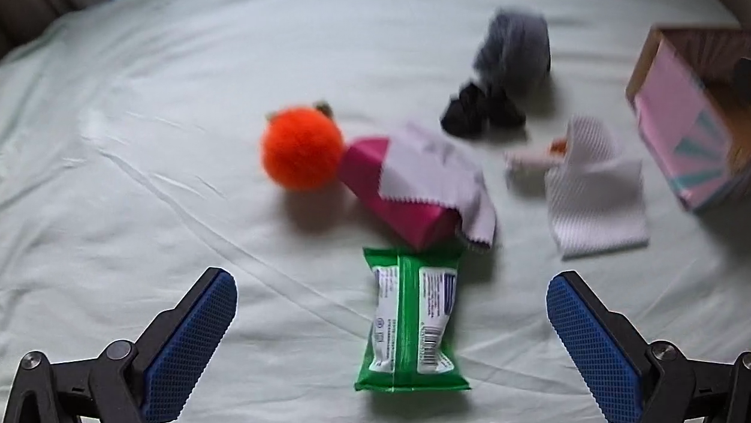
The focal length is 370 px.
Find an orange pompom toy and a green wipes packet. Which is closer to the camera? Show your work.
Orange pompom toy: at (301, 148), depth ≈ 28.7 cm
Green wipes packet: at (408, 354), depth ≈ 21.6 cm
Depths: 21.6 < 28.7
Answer: green wipes packet
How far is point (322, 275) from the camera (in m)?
0.289
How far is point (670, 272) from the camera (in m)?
0.256
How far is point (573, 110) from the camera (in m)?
0.369
